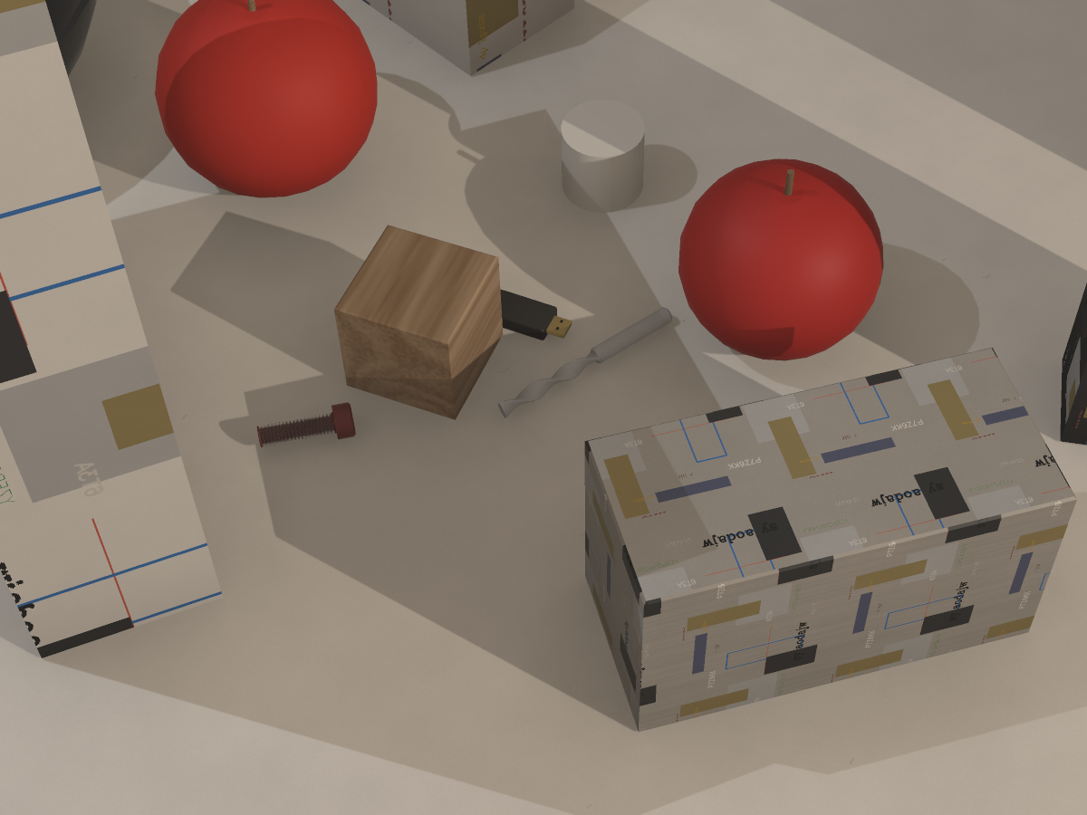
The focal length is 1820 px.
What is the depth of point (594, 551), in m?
0.57
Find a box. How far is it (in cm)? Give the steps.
Pixel: (820, 535)
Opposite edges: (591, 591), (1060, 471)
Size in the image = sqrt((1060 - 591)^2 + (591 - 471)^2) = 484 px
Physical size: about 15.1 cm
Distance = focal length * physical size / size in the image = 1820 * 15.1 / 484 = 56.8 cm
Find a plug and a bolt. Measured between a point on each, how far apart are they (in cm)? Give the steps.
Plug: at (532, 317), depth: about 66.7 cm
Bolt: at (315, 426), depth: about 63.5 cm
Gap in the image plane: about 8.5 cm
Depth gap = 66.7 - 63.5 = 3.2 cm
Distance = sqrt(gap in the image plane^2 + depth gap^2) = sqrt(8.5^2 + 3.2^2) = 9.1 cm
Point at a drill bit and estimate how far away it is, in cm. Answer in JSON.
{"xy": [594, 356], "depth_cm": 65.6}
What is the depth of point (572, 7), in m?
0.78
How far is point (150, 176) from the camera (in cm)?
72.5
